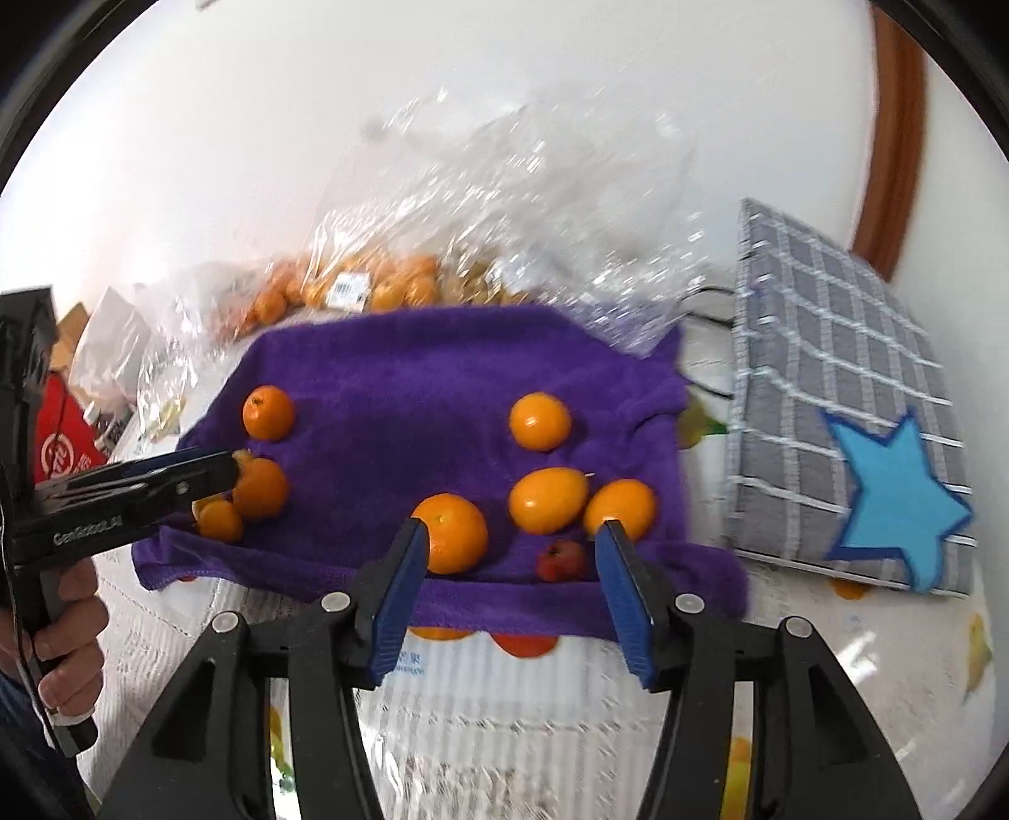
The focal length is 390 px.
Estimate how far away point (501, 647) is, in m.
0.169
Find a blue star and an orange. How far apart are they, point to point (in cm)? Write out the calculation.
Blue star: at (845, 429), depth ≈ 19.5 cm
Orange: at (451, 533), depth ≈ 17.7 cm
Offset in the image plane ≈ 26.4 cm
Depth offset = 19.5 − 17.7 = 1.8 cm
Distance = √(offset in the image plane² + depth offset²) = √(26.4² + 1.8²) = 26.5 cm
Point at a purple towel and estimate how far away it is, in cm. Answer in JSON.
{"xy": [403, 392], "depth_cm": 27.9}
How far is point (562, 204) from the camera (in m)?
0.269
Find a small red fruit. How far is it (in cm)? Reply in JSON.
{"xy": [559, 559], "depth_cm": 17.1}
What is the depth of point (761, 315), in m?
0.229
